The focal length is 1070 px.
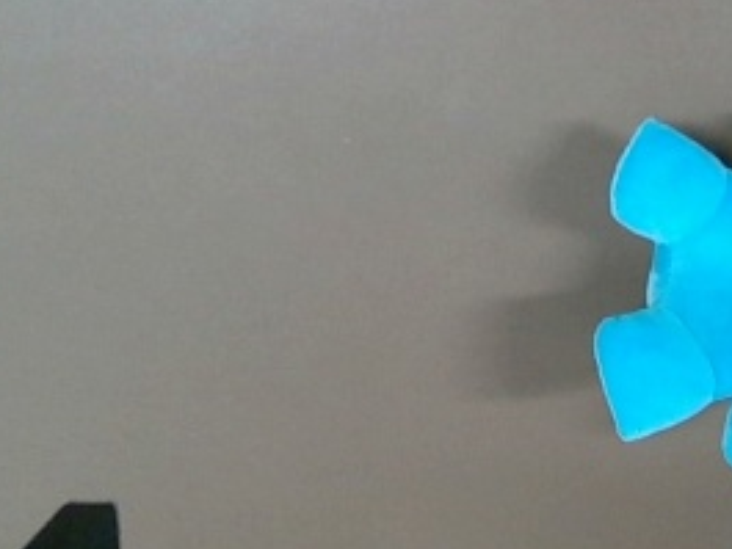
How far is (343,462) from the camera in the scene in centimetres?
59.7

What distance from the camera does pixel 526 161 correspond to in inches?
21.18

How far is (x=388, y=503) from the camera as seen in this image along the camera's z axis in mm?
598

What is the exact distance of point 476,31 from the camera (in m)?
0.526

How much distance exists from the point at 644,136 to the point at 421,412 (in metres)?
0.196

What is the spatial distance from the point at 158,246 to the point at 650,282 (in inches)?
10.15

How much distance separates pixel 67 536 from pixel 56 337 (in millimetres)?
480

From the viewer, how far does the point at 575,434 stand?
0.572 m

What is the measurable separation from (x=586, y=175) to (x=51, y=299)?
29.2 cm

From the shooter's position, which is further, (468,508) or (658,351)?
(468,508)

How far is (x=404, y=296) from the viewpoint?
0.568 metres

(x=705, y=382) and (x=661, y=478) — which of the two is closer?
(x=705, y=382)

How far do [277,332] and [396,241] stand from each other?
8.1 centimetres

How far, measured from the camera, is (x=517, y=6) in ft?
1.702

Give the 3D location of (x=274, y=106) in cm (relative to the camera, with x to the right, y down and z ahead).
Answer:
(-4.6, -8.7, 55.3)

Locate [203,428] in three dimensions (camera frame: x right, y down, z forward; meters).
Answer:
(-0.086, 0.082, 0.605)

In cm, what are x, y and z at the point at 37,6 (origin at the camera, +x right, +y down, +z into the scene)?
(-16.6, -13.7, 55.9)

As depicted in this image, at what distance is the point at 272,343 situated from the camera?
58.6 cm

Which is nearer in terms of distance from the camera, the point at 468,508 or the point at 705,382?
the point at 705,382

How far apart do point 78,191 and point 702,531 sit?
378 millimetres

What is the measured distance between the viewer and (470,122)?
0.538m
